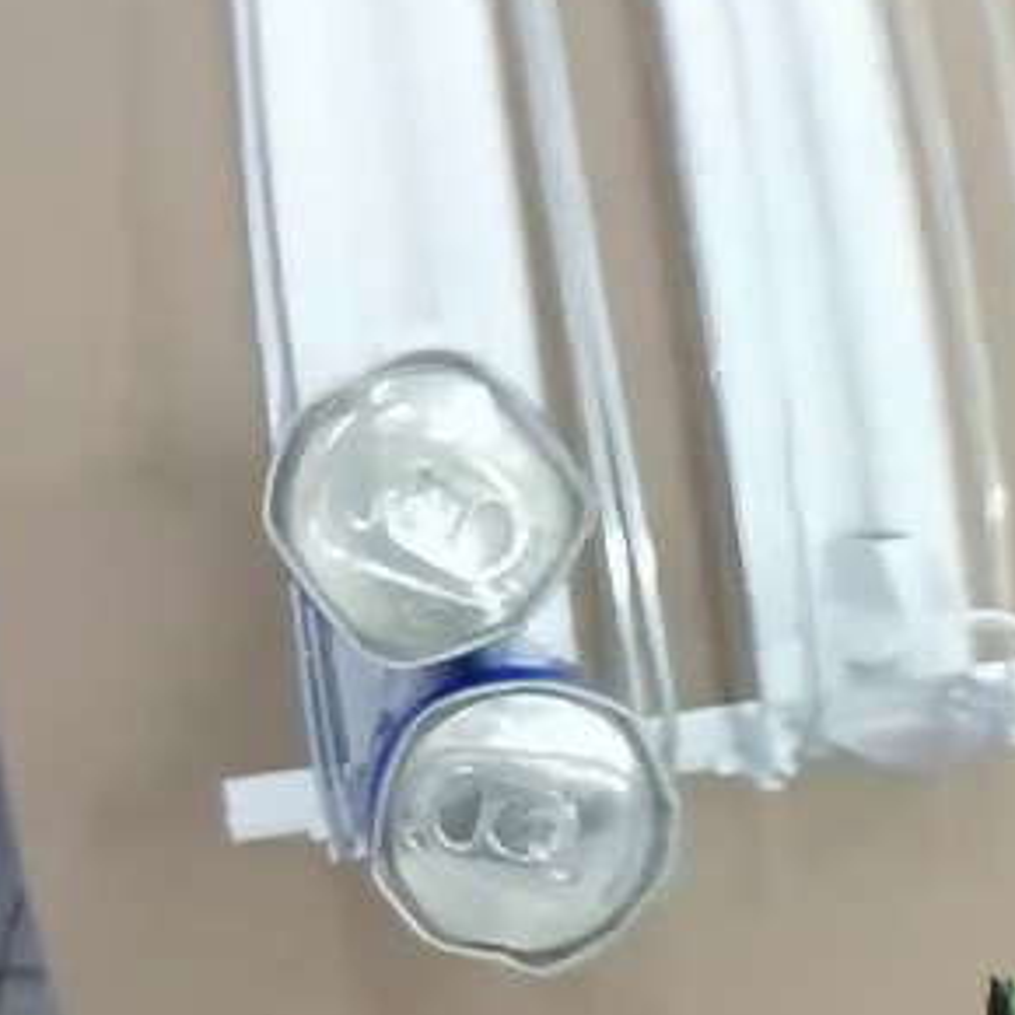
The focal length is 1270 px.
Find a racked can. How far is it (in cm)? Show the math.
Pixel: (425, 491)
Endpoints: (317, 399), (530, 612)
Span in pixels = √((530 − 317)² + (612 − 399)²) = 301 px
Real span ≈ 5.0 cm
Depth = focal length × real span / span in pixels = 1270 × 5.0 / 301 = 21.1 cm
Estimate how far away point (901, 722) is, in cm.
35.5
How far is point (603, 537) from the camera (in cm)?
34.9
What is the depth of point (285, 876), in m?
0.349
